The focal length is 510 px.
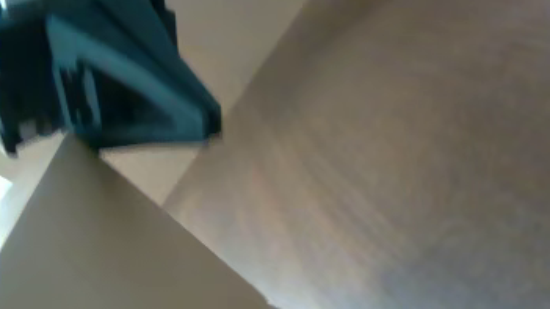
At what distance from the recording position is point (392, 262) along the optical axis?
36.5cm

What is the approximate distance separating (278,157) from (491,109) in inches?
11.79

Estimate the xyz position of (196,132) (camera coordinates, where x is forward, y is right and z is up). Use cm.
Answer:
(19.3, -3.0, 0.8)

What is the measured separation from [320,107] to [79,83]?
42.8 cm

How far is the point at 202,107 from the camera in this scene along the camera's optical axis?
189 millimetres

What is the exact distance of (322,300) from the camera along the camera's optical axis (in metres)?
0.404

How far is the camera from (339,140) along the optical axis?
1.753 feet

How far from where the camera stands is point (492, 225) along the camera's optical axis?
0.316m

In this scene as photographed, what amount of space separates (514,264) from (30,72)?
0.263m

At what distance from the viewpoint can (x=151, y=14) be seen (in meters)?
0.215

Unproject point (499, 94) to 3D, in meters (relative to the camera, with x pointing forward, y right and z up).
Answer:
(0.379, 0.152, 0.040)

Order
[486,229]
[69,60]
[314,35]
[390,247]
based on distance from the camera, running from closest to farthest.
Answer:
[69,60] < [486,229] < [390,247] < [314,35]

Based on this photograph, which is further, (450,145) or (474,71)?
(474,71)

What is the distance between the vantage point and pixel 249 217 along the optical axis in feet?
1.994

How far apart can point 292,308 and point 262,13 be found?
651 mm

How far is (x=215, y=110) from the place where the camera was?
7.54 inches

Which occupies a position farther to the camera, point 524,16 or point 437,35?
point 437,35

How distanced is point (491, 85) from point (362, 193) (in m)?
0.125

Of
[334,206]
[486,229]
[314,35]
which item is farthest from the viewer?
[314,35]

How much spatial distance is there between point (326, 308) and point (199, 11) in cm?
68.0

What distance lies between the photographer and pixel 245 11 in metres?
0.946

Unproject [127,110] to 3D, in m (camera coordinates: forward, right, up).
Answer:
(0.222, -0.066, 0.020)
